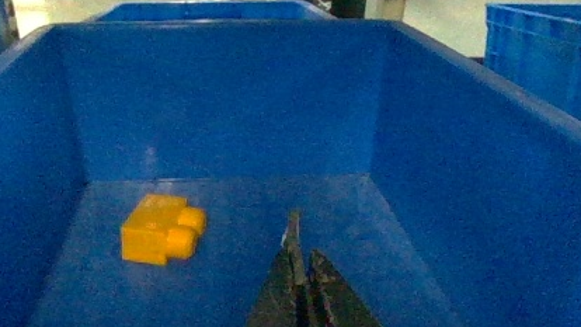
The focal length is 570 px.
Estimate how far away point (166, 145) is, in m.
0.587
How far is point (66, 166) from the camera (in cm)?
53.0
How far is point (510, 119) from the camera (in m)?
0.339
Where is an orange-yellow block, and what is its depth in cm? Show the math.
Position in the image: (162, 228)
Endpoints: (122, 225), (201, 234)
Size in the image = sqrt((201 - 122)**2 + (234 - 225)**2) = 80 px
Real size ~ 6.5 cm
Depth = focal length * real size / size in the image = 570 * 6.5 / 80 = 46.3 cm
